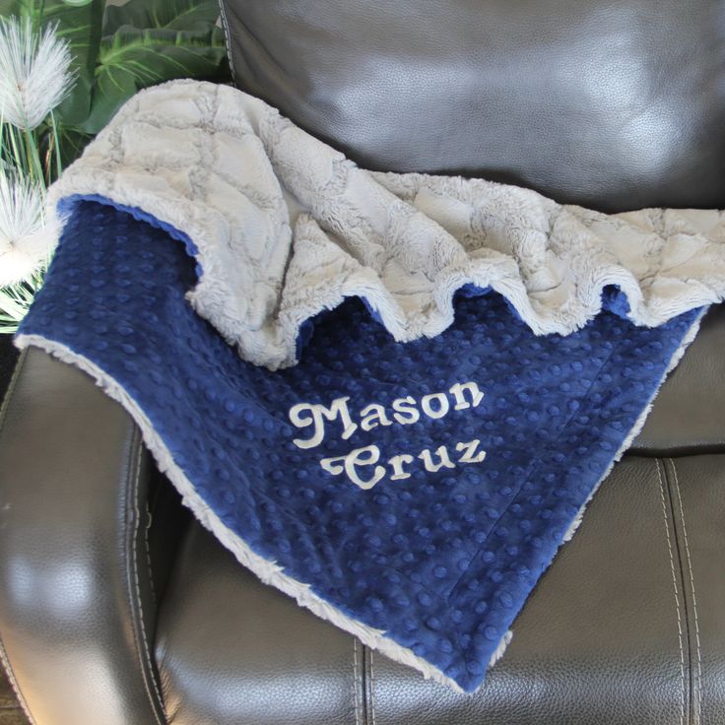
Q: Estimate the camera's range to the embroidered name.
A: 120.5 centimetres
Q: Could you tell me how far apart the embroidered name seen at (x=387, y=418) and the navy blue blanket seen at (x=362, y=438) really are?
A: 3.6 centimetres
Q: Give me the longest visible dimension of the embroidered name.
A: 18.5 centimetres
